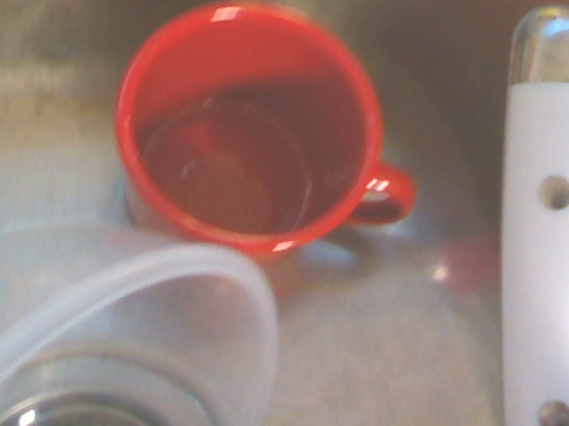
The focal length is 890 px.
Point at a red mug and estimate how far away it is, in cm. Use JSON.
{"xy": [248, 117], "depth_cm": 39.6}
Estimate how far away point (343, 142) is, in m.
0.360
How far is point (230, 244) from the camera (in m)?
0.298
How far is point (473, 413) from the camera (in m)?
0.377
